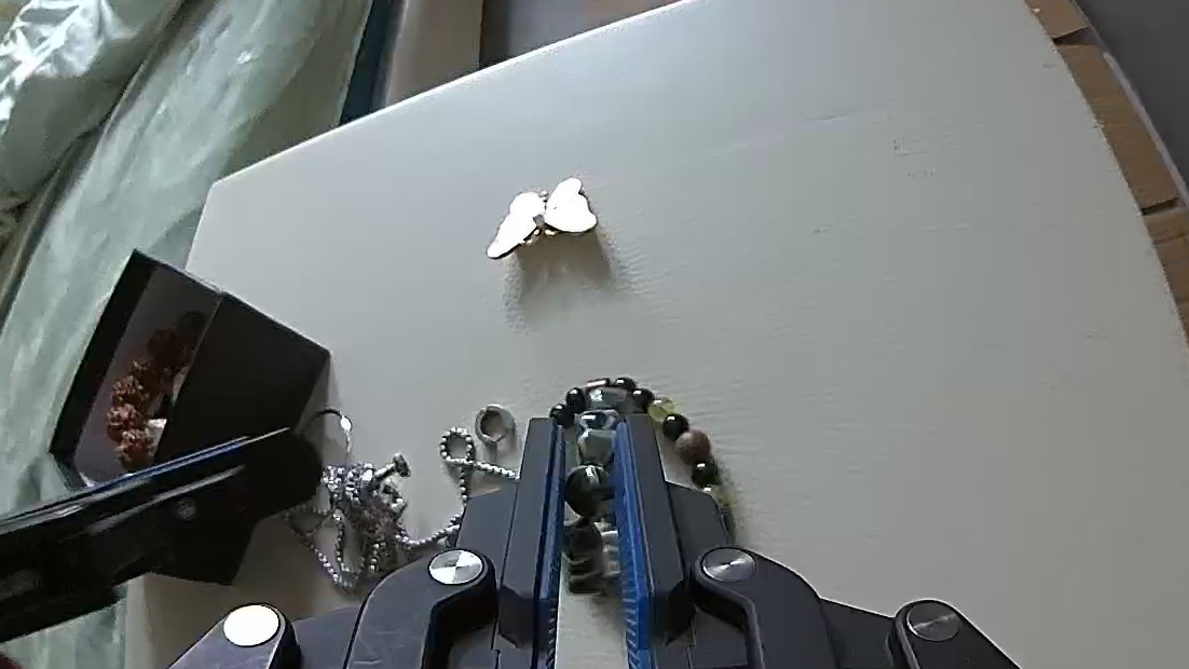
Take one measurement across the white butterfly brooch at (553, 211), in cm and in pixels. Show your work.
True size ≈ 3.5 cm
Edges: (497, 230), (587, 201)
Size in pixels = sqrt((587 - 497)^2 + (230 - 201)^2) = 95 px
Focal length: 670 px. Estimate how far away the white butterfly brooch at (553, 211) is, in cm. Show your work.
Depth = focal length * true size / size in pixels = 670 * 3.5 / 95 = 24.7 cm
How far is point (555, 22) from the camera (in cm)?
100.2
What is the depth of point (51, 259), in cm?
47.4
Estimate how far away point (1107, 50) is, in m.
0.580
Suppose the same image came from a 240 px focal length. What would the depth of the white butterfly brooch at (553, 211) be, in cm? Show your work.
Depth = focal length * true size / size in pixels = 240 * 3.5 / 95 = 8.8 cm
